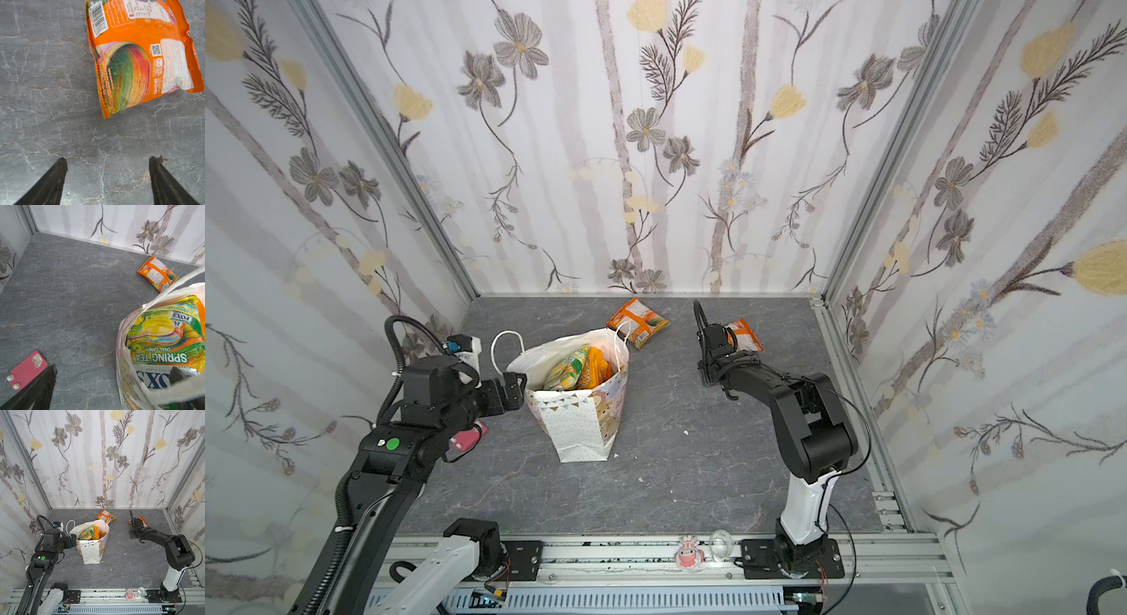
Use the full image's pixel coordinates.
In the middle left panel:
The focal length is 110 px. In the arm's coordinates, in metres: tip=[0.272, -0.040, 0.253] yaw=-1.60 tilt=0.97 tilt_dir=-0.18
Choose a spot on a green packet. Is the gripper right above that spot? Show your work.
Green packet: at (166, 332)
Spot straight below the gripper: (92, 371)
Gap right in the picture ≈ 0.098 m
Gap up in the picture ≈ 0.050 m
Picture right, in the arm's axes = (cos(yaw), sin(yaw)) = (cos(-1.60), sin(-1.60)) = (-0.029, -1.000)
Picture up, in the arm's axes = (-sin(yaw), cos(yaw)) = (1.000, -0.029)
Move = gap right · picture right + gap up · picture up = 0.098 · (-0.029, -1.000) + 0.050 · (1.000, -0.029) = (0.047, -0.099) m
Goal = tip + move = (0.272, -0.040) + (0.047, -0.099) = (0.319, -0.139) m
Distance to move = √(0.047² + (-0.099)²) = 0.110 m
Lined up (within 0.02 m)? 0.110 ≥ 0.02, so no
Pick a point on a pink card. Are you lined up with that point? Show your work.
Pink card: at (27, 370)
Spot straight below the gripper: (92, 371)
Gap right in the picture ≈ -0.156 m
Gap up in the picture ≈ 0.004 m
Picture right, in the arm's axes = (cos(yaw), sin(yaw)) = (cos(-1.60), sin(-1.60)) = (-0.029, -1.000)
Picture up, in the arm's axes = (-sin(yaw), cos(yaw)) = (1.000, -0.029)
Move = gap right · picture right + gap up · picture up = -0.156 · (-0.029, -1.000) + 0.004 · (1.000, -0.029) = (0.009, 0.156) m
Goal = tip + move = (0.272, -0.040) + (0.009, 0.156) = (0.281, 0.116) m
Distance to move = √(0.009² + 0.156²) = 0.156 m
Lined up (within 0.02 m)? 0.156 ≥ 0.02, so no
